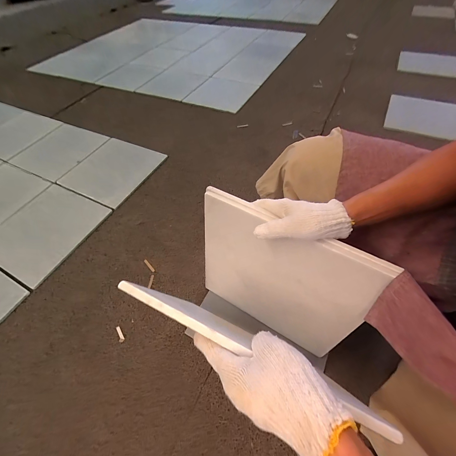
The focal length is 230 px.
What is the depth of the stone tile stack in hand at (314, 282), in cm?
42.9
